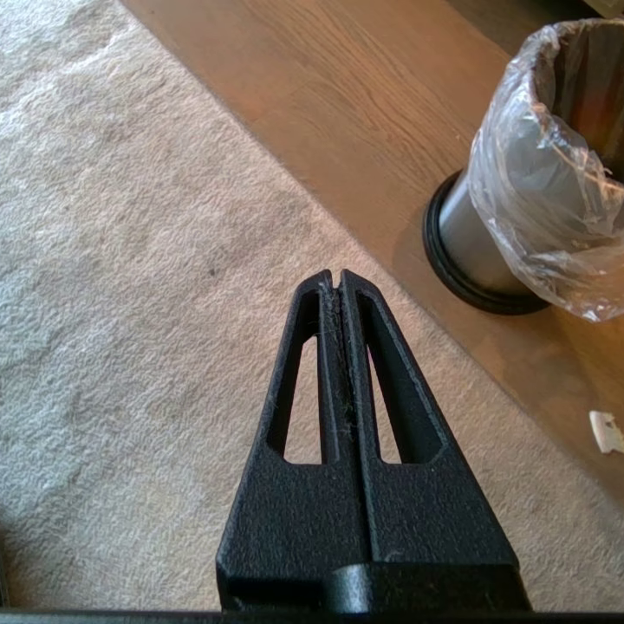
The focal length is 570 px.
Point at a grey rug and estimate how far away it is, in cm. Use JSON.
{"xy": [92, 239], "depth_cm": 80.1}
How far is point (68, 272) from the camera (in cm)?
78.4
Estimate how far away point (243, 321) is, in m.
0.773
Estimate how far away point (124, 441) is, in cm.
71.6
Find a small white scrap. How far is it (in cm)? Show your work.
Position in the image: (604, 427)
Endpoints: (593, 410), (618, 452)
Size in the image = sqrt((618 - 593)^2 + (452 - 410)^2) = 49 px
Actual size ≈ 6.1 cm
Depth = focal length * actual size / size in the image = 570 * 6.1 / 49 = 71.0 cm
